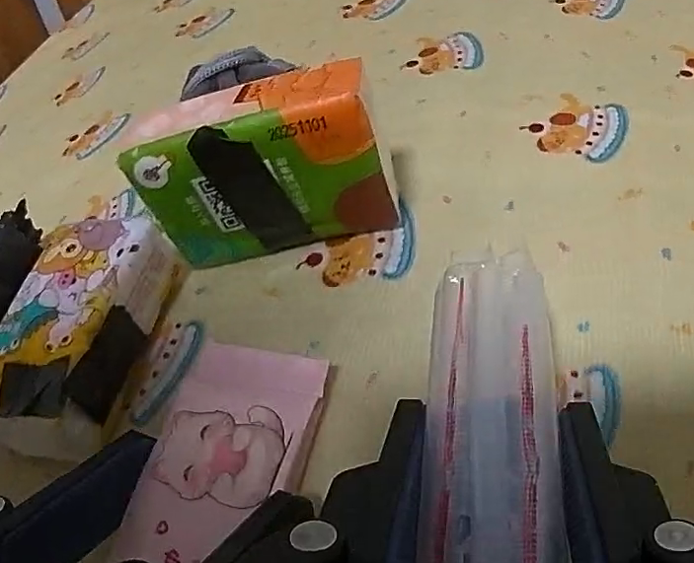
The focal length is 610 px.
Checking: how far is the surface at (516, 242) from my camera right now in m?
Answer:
0.17m
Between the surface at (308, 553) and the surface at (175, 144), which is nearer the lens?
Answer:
The surface at (308, 553)
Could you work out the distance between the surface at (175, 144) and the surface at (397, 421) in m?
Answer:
0.09m
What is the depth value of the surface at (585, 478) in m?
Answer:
0.09m
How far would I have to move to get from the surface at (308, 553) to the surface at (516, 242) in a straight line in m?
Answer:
0.12m
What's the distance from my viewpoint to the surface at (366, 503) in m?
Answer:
0.09m
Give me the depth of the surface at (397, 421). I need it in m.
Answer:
0.11m
